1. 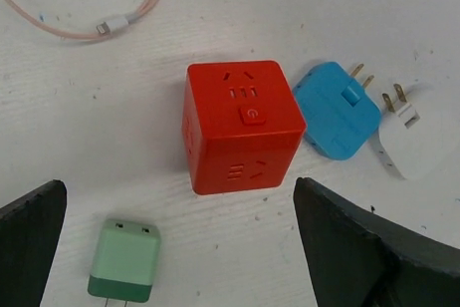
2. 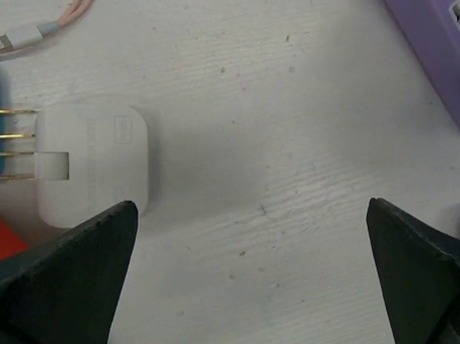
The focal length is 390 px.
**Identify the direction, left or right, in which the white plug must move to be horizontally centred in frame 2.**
right

